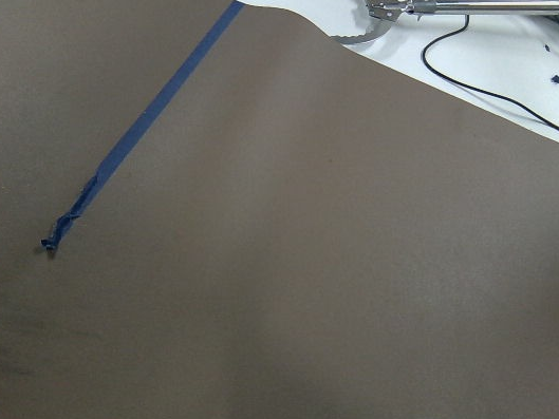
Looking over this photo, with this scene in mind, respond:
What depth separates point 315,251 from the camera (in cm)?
29.5

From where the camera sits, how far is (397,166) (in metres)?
0.343

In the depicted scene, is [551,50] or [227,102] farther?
[551,50]

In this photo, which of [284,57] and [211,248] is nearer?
[211,248]

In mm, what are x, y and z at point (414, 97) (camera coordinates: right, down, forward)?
(106, -88, 383)

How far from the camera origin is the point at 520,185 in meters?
0.356

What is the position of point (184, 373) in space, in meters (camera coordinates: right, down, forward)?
(-0.047, 0.081, 0.246)

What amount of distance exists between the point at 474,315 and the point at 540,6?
0.489m

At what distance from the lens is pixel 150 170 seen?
30.2cm

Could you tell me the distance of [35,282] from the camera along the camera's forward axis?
0.255 meters

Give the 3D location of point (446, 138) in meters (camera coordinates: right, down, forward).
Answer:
(0.126, -0.053, 0.366)

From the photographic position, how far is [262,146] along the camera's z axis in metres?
0.329

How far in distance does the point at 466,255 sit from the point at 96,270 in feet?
0.733

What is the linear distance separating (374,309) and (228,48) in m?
0.221

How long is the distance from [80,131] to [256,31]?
0.160m

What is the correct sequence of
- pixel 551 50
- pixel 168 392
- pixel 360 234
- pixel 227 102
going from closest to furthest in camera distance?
pixel 168 392
pixel 360 234
pixel 227 102
pixel 551 50

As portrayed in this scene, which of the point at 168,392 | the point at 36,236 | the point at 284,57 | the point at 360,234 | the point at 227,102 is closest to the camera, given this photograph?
the point at 168,392

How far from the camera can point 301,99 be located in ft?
1.172

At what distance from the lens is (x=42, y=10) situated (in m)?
0.353

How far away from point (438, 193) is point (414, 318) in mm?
96

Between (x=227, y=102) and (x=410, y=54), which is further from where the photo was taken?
(x=410, y=54)

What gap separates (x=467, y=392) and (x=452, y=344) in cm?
2.6

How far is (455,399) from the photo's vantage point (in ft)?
0.867
